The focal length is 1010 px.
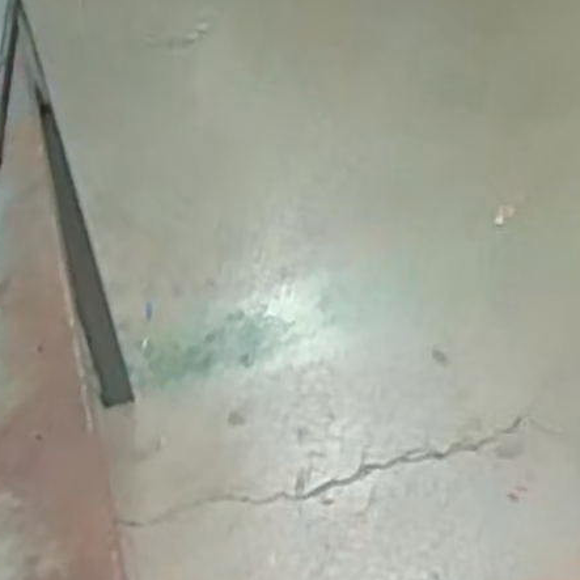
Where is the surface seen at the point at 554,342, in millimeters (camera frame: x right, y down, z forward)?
(349, 70, 1329)

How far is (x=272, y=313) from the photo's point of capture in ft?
4.472

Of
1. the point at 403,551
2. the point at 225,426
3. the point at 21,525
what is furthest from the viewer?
the point at 225,426

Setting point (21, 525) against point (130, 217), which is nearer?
point (21, 525)

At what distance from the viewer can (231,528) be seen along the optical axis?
1.143 m

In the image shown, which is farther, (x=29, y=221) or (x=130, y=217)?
(x=130, y=217)

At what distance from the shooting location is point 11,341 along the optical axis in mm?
524

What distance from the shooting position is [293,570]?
109.6cm

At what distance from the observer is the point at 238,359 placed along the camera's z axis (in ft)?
4.280

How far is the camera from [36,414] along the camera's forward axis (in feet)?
1.588

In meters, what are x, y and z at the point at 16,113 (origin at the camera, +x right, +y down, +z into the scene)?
(-0.172, -0.110, 0.645)

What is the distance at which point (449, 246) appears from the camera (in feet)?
4.729

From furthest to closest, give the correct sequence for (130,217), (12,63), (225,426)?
(130,217) → (225,426) → (12,63)

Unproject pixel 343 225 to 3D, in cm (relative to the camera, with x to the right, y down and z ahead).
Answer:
(8.0, -9.4, 152.1)

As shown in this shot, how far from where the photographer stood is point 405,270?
141.8 cm

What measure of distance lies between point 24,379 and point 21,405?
17mm

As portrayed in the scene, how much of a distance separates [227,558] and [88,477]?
2.250ft

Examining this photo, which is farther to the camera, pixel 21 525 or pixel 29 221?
pixel 29 221

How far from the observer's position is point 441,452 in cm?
119.2

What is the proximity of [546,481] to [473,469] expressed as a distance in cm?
8.4

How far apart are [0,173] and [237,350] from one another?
0.726 meters

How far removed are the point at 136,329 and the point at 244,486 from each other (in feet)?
0.932

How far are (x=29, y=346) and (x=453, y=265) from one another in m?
0.981
